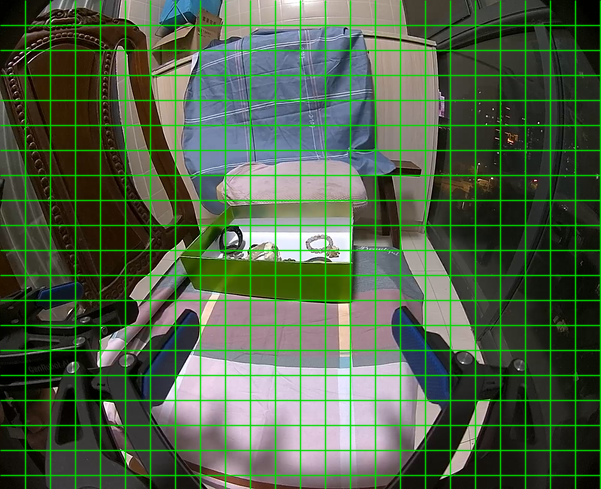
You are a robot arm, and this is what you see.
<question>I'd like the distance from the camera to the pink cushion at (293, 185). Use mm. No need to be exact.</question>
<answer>Approx. 556 millimetres</answer>
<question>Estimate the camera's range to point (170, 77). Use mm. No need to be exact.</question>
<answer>Approx. 928 millimetres</answer>
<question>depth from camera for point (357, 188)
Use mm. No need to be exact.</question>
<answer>Approx. 533 millimetres</answer>
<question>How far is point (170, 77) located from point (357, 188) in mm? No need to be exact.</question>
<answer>Approx. 1274 millimetres</answer>
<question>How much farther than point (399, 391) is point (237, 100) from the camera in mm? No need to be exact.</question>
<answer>Approx. 735 millimetres</answer>
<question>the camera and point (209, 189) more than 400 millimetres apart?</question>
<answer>Yes</answer>
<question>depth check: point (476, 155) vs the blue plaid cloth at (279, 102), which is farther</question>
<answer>The blue plaid cloth at (279, 102)</answer>
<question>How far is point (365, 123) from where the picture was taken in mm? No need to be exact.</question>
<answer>Approx. 929 millimetres</answer>
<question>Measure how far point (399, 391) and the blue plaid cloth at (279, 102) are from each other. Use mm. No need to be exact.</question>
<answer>Approx. 1122 millimetres</answer>
